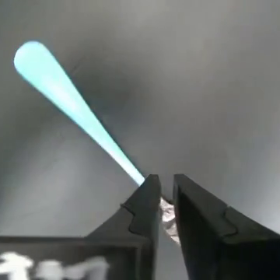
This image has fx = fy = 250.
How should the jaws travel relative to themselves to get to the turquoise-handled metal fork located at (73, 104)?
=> 5.1 cm left, then 2.3 cm up, then 5.0 cm forward.
